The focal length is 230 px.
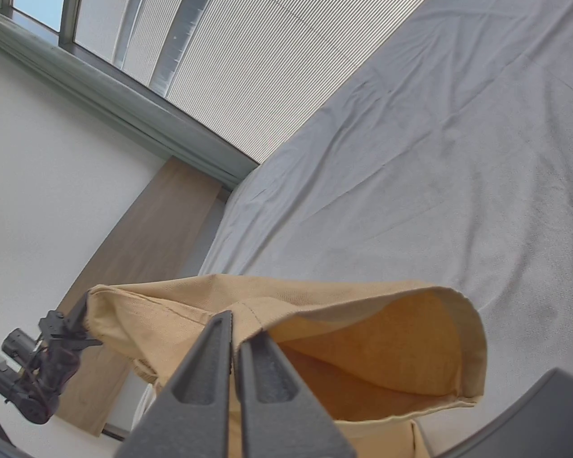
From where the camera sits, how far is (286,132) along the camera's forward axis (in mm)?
1244

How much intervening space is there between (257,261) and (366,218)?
1.189 ft

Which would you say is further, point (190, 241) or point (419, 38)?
point (190, 241)

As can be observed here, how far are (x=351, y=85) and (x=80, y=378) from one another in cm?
153.9

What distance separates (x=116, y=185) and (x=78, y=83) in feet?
2.42

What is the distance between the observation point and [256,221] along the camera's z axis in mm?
860

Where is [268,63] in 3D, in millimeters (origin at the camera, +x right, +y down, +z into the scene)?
(-57, -801, 967)

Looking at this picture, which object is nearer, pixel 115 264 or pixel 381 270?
pixel 381 270

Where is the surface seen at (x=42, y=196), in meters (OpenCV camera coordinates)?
(-1.212, -0.116, 0.762)

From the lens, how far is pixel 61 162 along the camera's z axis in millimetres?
872

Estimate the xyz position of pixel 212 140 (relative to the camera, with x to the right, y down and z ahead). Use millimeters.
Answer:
(-419, -513, 1243)

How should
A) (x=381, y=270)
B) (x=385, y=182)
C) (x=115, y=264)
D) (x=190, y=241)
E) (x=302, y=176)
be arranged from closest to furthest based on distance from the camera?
(x=381, y=270), (x=385, y=182), (x=302, y=176), (x=115, y=264), (x=190, y=241)

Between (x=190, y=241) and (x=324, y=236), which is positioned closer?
(x=324, y=236)

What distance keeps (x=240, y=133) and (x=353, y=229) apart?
1.08 meters

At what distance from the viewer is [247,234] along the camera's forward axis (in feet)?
2.85

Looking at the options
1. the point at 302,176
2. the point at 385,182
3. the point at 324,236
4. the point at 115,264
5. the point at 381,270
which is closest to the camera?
the point at 381,270

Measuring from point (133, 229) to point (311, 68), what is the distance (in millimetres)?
1185

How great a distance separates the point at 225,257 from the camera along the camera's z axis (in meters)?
0.91

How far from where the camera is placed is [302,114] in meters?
1.15

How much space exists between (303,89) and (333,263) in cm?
96.7

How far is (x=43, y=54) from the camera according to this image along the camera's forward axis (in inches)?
27.04

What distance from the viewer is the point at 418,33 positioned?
53.5 cm

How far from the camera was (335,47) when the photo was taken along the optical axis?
2.894ft
